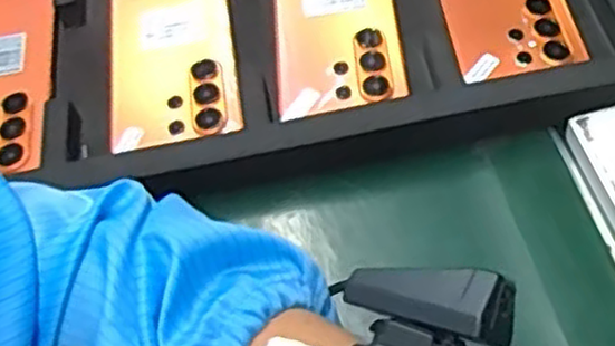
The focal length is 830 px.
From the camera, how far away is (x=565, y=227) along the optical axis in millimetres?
445

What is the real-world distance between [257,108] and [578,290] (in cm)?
20.4

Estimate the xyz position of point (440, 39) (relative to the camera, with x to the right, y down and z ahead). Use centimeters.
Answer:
(8.3, -8.3, 50.7)

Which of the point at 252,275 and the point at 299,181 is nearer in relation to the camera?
the point at 252,275

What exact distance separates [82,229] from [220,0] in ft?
0.737

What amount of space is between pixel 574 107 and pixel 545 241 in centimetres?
8.0

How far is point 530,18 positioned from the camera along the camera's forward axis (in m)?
0.503

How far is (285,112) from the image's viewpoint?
0.482 m

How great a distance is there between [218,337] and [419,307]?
8.3 centimetres

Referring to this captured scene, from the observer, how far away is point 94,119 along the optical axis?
0.518m

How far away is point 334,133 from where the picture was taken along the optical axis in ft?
1.526

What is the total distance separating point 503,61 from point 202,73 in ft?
0.602

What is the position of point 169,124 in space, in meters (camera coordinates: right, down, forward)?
(-0.081, -0.029, 0.498)

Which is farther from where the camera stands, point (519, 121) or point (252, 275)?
point (519, 121)

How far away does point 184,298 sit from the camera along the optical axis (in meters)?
0.351

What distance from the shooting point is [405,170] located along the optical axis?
0.483 meters

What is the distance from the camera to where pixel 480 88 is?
0.463 meters

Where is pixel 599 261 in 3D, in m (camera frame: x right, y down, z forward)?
(0.155, 0.047, 0.431)

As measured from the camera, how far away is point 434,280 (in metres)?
0.350

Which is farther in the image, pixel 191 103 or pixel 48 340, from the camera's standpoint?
pixel 191 103

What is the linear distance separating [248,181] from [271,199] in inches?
0.70
